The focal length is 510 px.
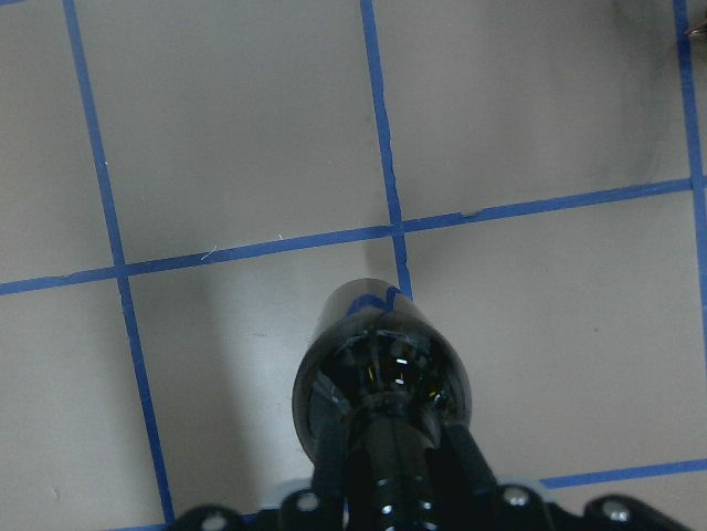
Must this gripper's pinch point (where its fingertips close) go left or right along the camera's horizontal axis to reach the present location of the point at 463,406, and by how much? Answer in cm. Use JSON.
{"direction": "right", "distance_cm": 2.9}

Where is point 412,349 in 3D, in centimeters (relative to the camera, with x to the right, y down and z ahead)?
(2.0, 3.3, 19.3)

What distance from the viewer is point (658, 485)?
0.439 metres

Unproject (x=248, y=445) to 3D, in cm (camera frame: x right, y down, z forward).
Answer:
(-10.0, 16.2, 45.3)

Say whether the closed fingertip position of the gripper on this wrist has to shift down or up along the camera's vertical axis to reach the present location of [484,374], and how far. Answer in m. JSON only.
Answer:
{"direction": "down", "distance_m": 0.036}

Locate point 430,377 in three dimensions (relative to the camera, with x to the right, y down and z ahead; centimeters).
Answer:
(2.6, 4.3, 18.9)

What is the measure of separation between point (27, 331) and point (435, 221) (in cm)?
37.3

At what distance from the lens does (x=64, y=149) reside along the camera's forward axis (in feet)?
1.424

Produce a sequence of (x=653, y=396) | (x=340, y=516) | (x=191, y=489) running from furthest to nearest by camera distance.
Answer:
(x=191, y=489), (x=653, y=396), (x=340, y=516)

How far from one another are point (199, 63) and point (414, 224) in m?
0.222

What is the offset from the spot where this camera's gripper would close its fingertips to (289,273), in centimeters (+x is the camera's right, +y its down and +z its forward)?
(-7.1, -5.0, 27.6)

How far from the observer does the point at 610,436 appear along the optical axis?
437 mm

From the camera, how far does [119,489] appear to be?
1.522ft

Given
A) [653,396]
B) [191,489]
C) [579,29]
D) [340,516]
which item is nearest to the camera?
[340,516]

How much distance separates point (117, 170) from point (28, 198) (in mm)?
84

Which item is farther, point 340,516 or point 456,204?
point 456,204

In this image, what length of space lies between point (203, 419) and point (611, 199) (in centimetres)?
39.5

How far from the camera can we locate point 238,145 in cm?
42.6

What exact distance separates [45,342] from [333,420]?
378mm

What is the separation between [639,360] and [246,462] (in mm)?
350

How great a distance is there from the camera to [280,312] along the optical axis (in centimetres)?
43.9

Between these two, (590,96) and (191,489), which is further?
(191,489)

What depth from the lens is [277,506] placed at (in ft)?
0.367

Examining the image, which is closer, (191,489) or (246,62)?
(246,62)

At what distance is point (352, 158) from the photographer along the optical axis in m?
0.423

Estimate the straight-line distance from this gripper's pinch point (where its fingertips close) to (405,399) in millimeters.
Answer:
19

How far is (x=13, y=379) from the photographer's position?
0.458m
